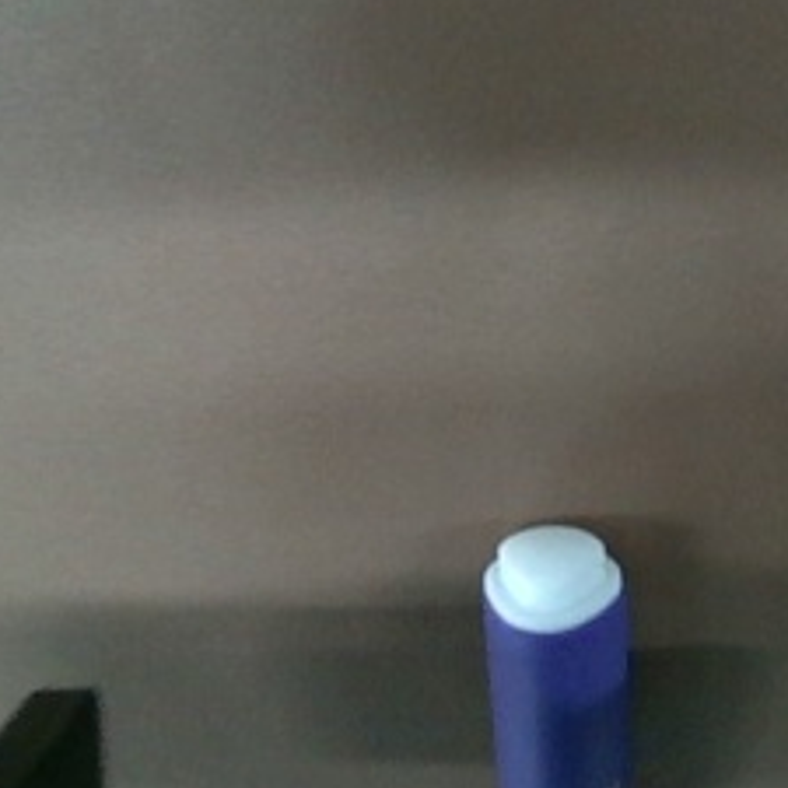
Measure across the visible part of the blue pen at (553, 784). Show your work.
Physical span ≈ 1.5 cm
Edge pixels: (498, 786), (627, 783)
Apparent span = sqrt((627 - 498)^2 + (786 - 783)^2) = 129 px
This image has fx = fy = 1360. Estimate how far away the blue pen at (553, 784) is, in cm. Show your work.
Depth = focal length * physical span / apparent span = 1360 * 1.5 / 129 = 15.8 cm
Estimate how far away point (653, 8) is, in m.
0.13
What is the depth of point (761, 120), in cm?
13.6
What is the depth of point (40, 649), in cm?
16.4
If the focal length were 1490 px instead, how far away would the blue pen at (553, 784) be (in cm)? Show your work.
Depth = focal length * physical span / apparent span = 1490 * 1.5 / 129 = 17.3 cm
